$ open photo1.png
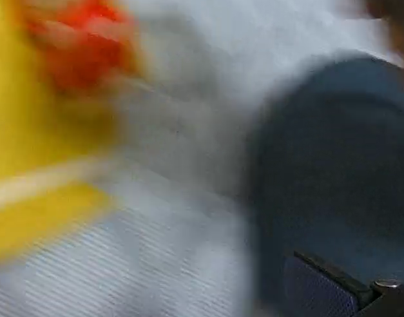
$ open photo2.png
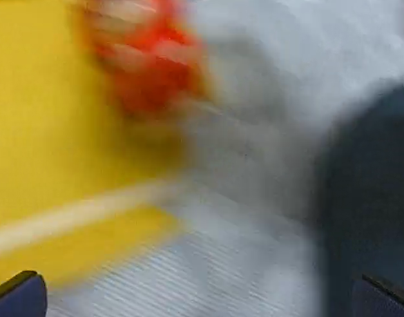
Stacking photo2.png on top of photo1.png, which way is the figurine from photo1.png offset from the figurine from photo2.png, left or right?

Left.

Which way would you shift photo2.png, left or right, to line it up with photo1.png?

Left.

